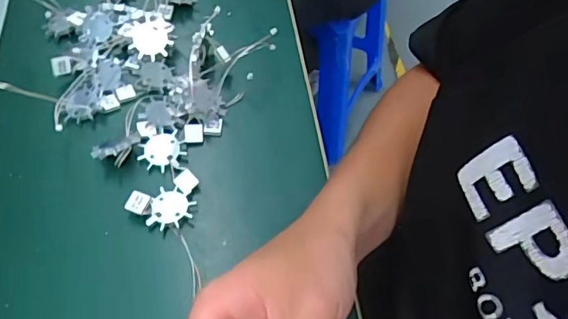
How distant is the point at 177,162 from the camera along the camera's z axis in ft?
1.37

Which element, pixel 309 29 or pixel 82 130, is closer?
pixel 82 130

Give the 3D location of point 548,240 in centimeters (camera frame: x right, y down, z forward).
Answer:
(12.1, 3.7, 22.8)

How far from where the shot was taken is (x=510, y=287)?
0.794 ft

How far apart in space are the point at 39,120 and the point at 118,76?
0.08 metres

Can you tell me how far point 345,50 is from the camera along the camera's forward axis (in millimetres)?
1053

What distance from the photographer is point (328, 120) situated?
114.9 centimetres

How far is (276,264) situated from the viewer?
25.4cm

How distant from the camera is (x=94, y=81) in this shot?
45.7 cm

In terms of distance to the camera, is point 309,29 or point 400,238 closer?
point 400,238

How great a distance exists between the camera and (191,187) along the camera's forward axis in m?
0.40

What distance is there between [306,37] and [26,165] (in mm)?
653

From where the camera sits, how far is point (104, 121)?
1.457 feet

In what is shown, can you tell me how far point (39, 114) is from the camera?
0.41 meters

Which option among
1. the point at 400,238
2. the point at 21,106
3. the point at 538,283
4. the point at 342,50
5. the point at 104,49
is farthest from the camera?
the point at 342,50

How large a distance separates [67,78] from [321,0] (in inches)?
21.37

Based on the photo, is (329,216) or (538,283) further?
(329,216)

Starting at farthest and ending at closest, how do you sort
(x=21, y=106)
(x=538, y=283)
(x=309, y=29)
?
(x=309, y=29) → (x=21, y=106) → (x=538, y=283)

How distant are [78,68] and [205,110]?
0.442ft

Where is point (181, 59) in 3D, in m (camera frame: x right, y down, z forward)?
(-0.101, -0.099, 0.489)

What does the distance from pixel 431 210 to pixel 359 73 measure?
1.12 m

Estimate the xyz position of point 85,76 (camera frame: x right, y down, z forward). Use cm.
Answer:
(-18.5, -7.7, 46.2)

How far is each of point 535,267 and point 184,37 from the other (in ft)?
1.27
